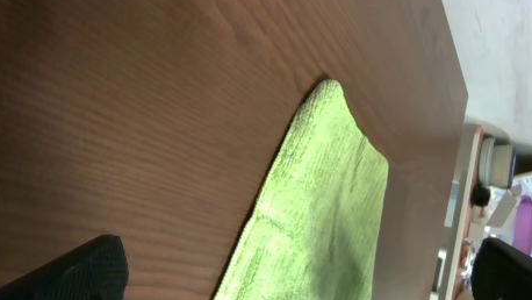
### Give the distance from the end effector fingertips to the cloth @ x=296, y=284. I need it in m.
Looks like 0.305 m.

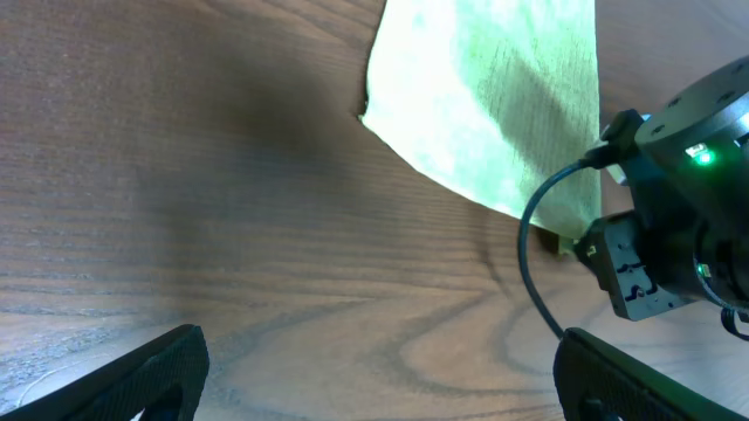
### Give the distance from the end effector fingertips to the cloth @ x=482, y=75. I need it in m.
Looks like 0.295 m.

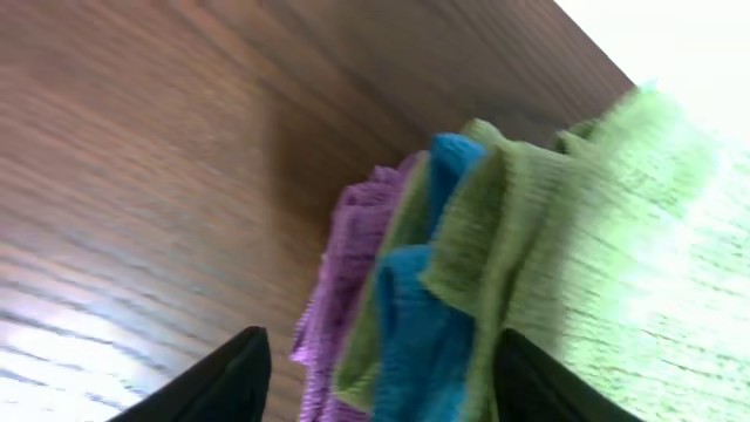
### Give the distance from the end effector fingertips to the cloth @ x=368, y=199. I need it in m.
Looks like 0.087 m.

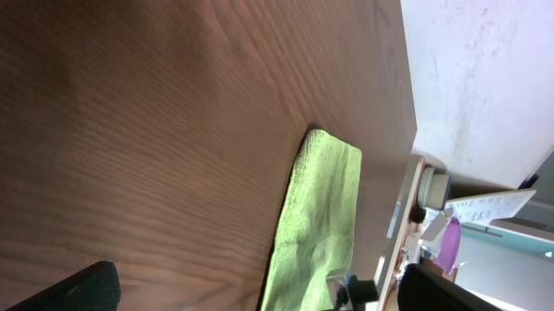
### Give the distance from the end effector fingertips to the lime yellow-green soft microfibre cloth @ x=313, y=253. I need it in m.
Looks like 0.377 m.

